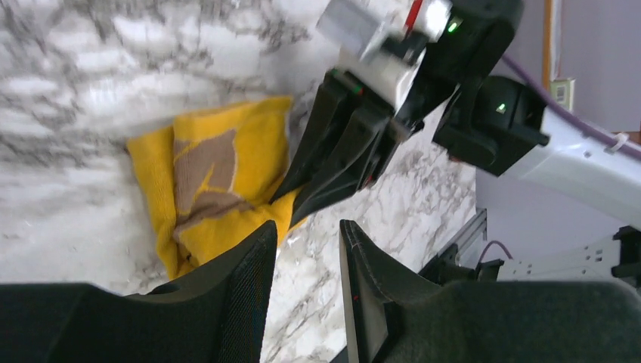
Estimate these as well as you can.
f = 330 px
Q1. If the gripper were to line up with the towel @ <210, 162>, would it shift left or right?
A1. Left, judging by the image.

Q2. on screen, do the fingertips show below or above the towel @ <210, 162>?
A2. In the image, the fingertips are below the towel @ <210, 162>.

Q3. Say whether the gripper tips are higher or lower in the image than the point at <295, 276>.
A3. The gripper tips are higher in the image.

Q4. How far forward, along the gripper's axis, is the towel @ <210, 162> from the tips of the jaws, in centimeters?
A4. About 8.6 centimeters.

